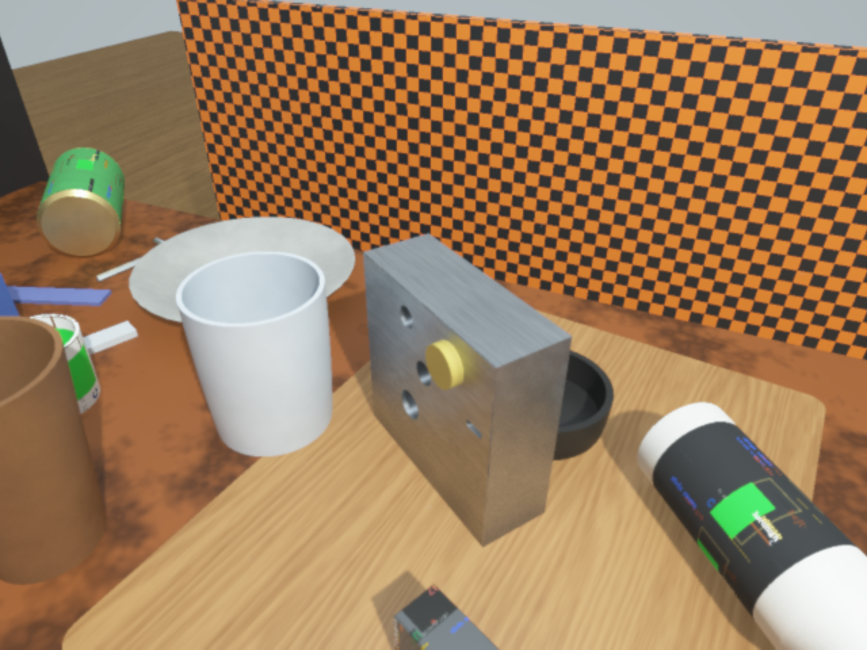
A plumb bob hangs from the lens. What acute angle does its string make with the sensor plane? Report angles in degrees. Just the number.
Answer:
35
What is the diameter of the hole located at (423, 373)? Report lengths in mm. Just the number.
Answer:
14
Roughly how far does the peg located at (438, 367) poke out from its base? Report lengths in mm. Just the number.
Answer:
7
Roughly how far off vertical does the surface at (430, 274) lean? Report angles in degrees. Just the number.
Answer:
90
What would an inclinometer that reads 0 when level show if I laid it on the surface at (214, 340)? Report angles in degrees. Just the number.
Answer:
89
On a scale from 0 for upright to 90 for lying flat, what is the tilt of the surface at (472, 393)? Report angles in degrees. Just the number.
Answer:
0
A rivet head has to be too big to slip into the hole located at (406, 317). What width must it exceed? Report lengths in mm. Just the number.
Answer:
13
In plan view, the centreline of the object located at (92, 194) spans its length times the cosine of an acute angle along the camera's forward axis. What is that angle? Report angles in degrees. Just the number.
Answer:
20
